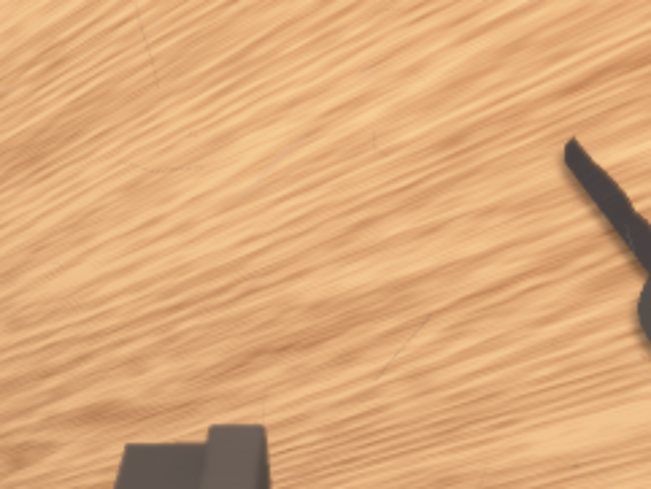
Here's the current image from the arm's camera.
The spot at column 276, row 244 sits 24.0 cm from the camera.
The distance separating the spot at column 244, row 82 and the spot at column 47, row 384 is roughly 10.5 cm.
The distance from the camera to the spot at column 625, row 425 is 22.2 cm.
Comparing the spot at column 47, row 384 with the spot at column 444, row 174, the object at greater depth is the spot at column 47, row 384.
From where the picture was taken, the spot at column 244, row 82 is about 22.6 cm away.
In this image, the depth of the spot at column 339, row 252 is roughly 23.4 cm.
The spot at column 444, row 174 and the spot at column 625, row 425 are 6.3 cm apart.
